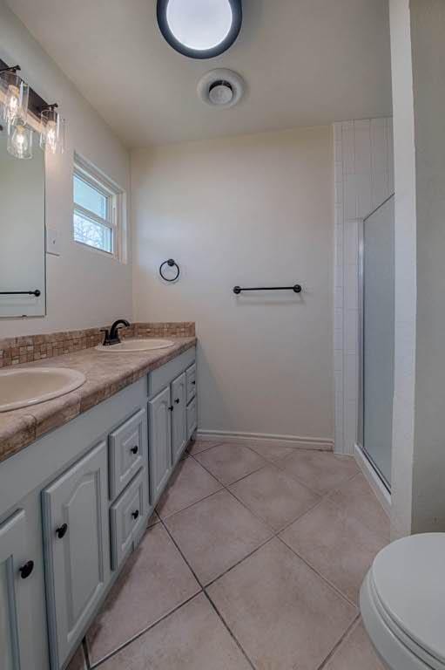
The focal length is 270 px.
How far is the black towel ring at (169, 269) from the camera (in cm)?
207.8
